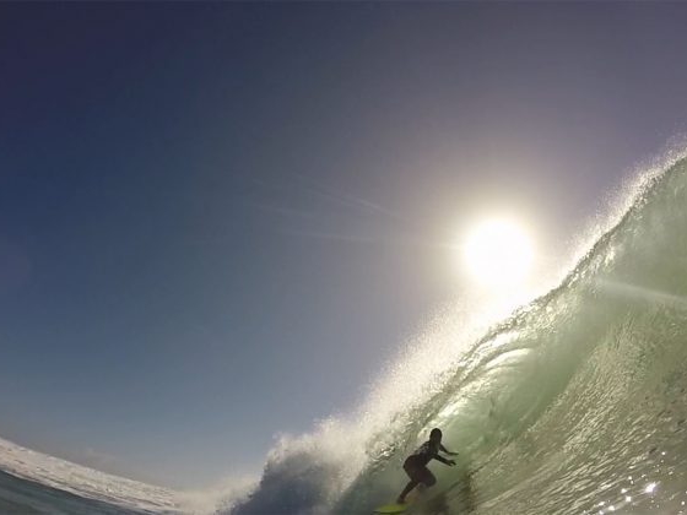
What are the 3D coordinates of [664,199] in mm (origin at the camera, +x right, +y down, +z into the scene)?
(5634, -1026, 8773)

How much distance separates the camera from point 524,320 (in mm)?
11009

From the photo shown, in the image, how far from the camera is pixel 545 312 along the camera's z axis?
34.4 feet

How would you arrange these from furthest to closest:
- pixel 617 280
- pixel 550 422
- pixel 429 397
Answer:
pixel 429 397 → pixel 617 280 → pixel 550 422

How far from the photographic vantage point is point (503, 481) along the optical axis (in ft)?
22.2

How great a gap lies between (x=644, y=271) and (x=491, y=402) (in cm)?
347

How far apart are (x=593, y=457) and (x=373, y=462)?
5471mm

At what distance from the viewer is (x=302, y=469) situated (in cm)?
1163

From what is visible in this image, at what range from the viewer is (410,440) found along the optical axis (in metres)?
10.0

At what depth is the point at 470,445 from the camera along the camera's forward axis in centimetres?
850

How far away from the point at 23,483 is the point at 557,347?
14.4m

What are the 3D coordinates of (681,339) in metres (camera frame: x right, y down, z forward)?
(4.52, 1.09, 6.69)

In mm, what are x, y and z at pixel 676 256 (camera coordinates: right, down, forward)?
(5335, -10, 8009)

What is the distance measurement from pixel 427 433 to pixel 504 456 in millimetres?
2329

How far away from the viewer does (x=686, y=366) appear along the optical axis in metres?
6.02

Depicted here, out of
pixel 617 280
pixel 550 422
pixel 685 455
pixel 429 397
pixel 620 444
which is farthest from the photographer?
pixel 429 397

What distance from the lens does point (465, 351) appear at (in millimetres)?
11947

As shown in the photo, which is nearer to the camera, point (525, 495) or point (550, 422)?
point (525, 495)

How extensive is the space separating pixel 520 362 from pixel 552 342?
2.30 feet

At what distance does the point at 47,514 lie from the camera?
33.7 ft

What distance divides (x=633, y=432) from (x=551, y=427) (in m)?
1.99

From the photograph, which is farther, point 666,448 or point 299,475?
point 299,475

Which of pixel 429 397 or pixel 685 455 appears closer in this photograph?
pixel 685 455
